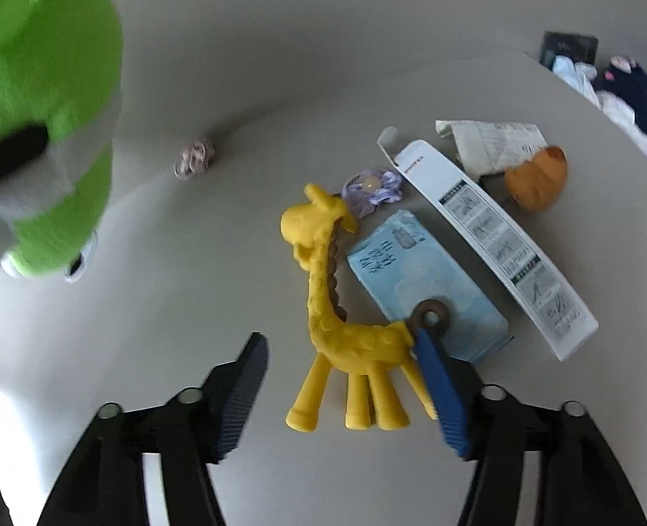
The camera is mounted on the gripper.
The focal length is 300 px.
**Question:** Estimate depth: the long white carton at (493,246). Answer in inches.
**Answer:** 4.7 in

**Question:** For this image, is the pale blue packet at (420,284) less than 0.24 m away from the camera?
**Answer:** yes

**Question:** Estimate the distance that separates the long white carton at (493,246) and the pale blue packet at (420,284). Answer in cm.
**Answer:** 3.9 cm

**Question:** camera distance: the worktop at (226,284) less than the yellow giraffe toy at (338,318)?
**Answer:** no

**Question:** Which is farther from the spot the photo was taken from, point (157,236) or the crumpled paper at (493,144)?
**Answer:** point (157,236)

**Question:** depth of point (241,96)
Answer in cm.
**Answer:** 22.4 cm

